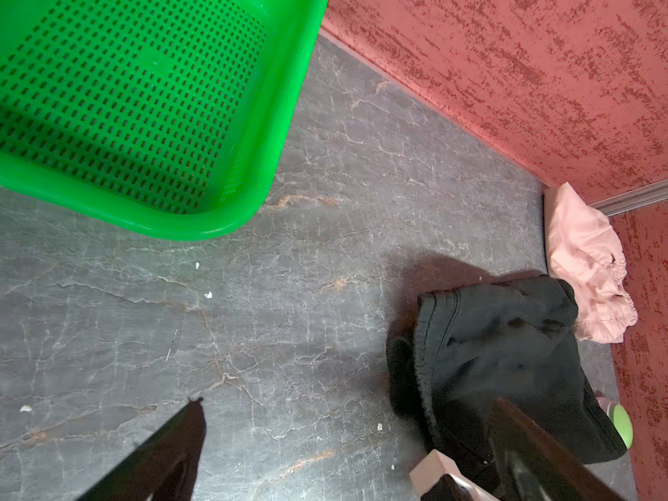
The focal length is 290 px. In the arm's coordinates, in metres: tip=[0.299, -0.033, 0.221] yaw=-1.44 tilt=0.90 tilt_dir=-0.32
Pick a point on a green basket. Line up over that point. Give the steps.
Green basket: at (119, 108)
Going straight down, the gripper lands at: (235, 375)
Error right in the image ≈ -0.131 m
Error up in the image ≈ 0.226 m
Image right, in the arm's axes = (cos(yaw), sin(yaw)) = (cos(-1.44), sin(-1.44)) = (0.130, -0.991)
Image up, in the arm's axes = (-sin(yaw), cos(yaw)) = (0.991, 0.130)
Move = error right × image right + error up × image up = -0.131 × (0.130, -0.991) + 0.226 × (0.991, 0.130) = (0.207, 0.159) m
Goal = tip + move = (0.299, -0.033) + (0.207, 0.159) = (0.506, 0.126) m
Distance to move = √(0.207² + 0.159²) = 0.261 m
Lined up to begin with (within 0.02 m)? 0.261 ≥ 0.02, so no
